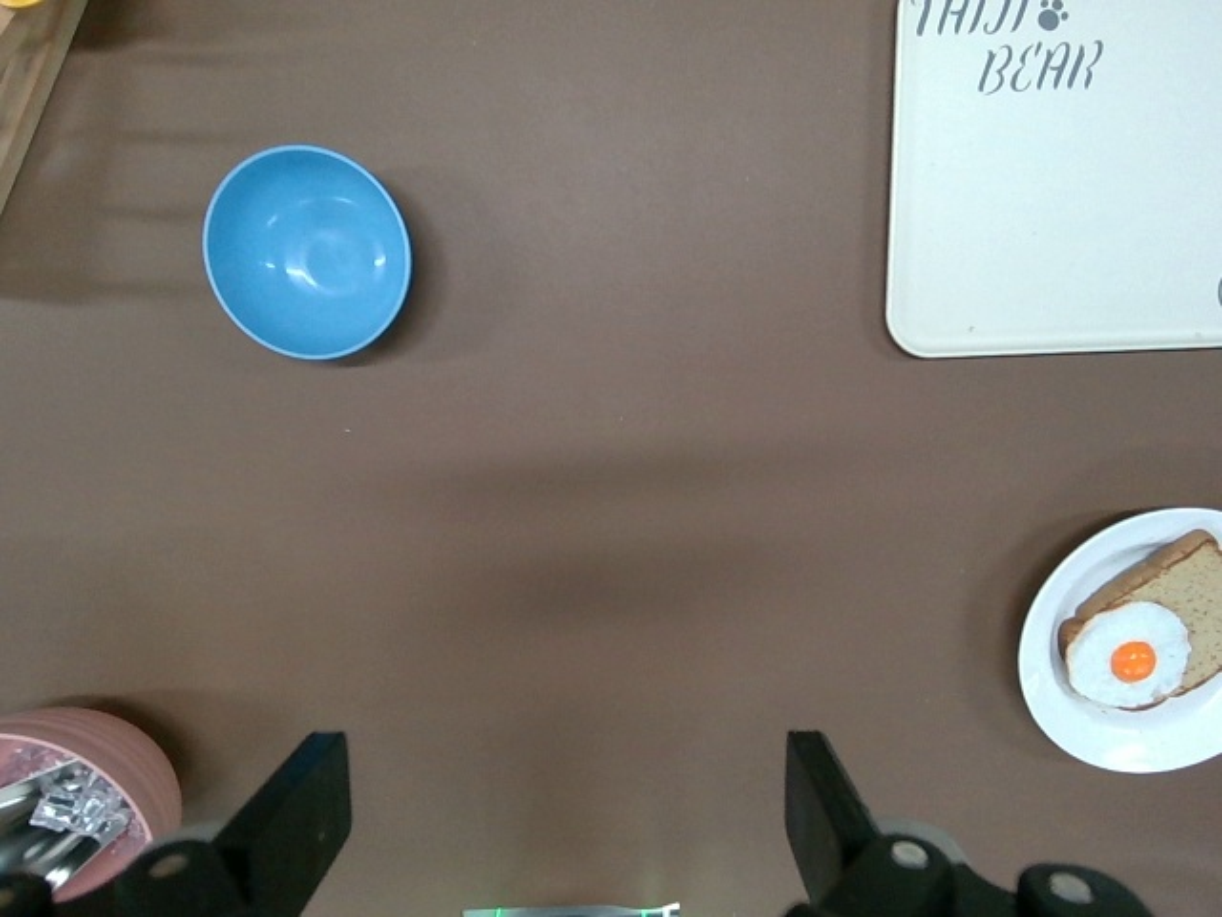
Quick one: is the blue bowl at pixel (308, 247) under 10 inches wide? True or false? true
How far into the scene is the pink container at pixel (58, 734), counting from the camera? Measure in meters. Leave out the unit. 0.530
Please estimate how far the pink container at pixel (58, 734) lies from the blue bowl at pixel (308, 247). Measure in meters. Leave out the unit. 0.395
